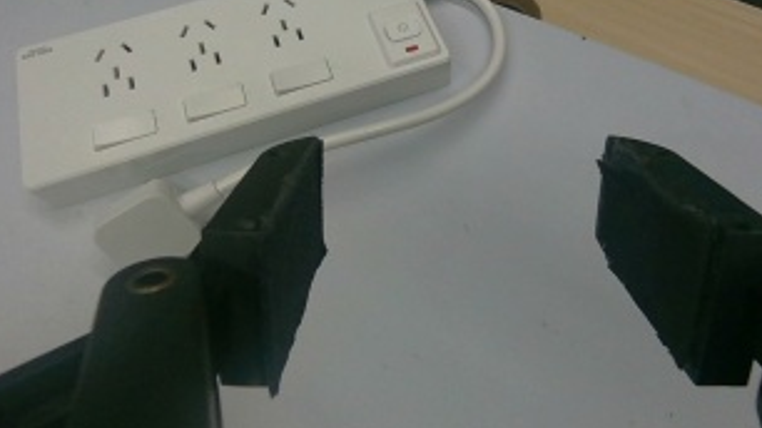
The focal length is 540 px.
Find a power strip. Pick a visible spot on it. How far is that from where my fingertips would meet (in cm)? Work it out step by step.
Where the fingertips would meet: pixel (455, 175), depth ≈ 11.2 cm
Power strip: pixel (205, 78), depth ≈ 27.4 cm
Forward = object depth − fingertip depth = 27.4 − 11.2 = 16.2 cm
Right of the fingertips ≈ -11.4 cm
Down from the fingertips ≈ -4.0 cm
Distance = √(forward² + right² + down²) = √(16.2² + (-11.4)² + (-4.0)²) = 20.2 cm
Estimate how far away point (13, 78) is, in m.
0.30
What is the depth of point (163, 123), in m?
0.26
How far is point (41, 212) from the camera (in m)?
0.26
